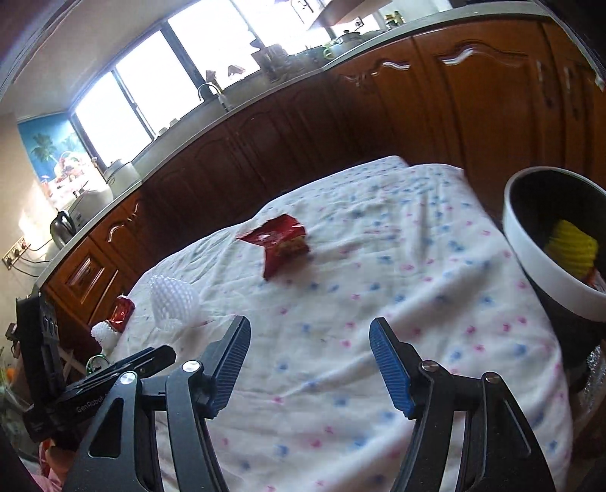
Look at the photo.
From the lens, the spot at (405, 86) is about 625 mm away.
Looking at the spot at (309, 235) and the spot at (328, 159), what sits nearer the lens is the spot at (309, 235).
Of the two, the spot at (337, 206) and the spot at (309, 285), the one nearest the camera is the spot at (309, 285).
Looking through the camera, the spot at (260, 274) is about 310 mm away.
